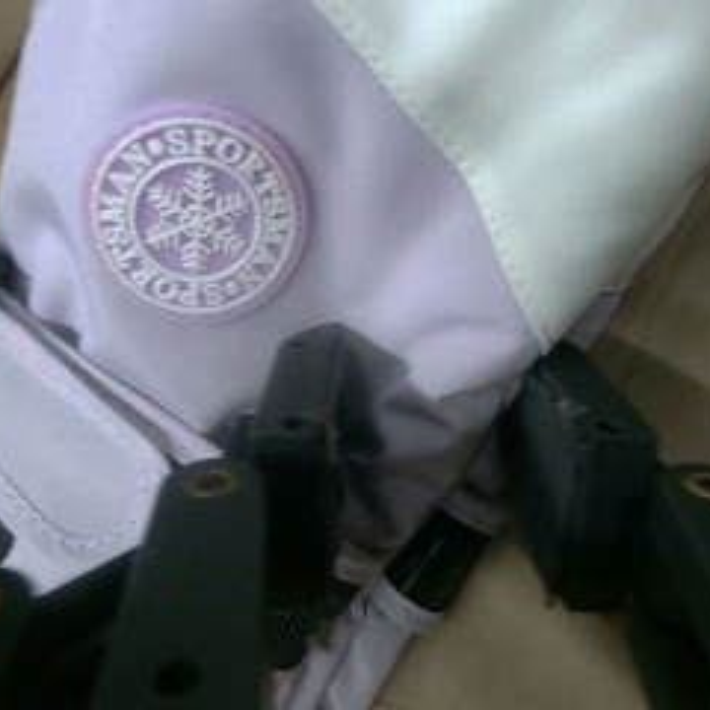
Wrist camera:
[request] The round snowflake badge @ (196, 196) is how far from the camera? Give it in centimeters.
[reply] About 8.8 cm from the camera.
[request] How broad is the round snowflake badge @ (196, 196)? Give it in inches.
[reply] I'd say 1.2 in.
